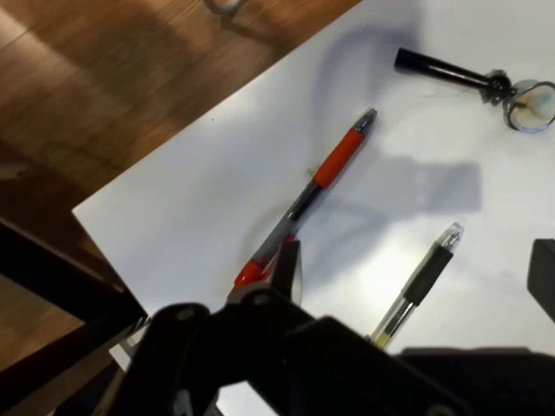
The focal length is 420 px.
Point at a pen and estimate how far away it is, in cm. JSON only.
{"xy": [332, 166], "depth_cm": 25.2}
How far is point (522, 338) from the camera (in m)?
0.272
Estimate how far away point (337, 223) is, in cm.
26.5
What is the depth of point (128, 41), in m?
1.018
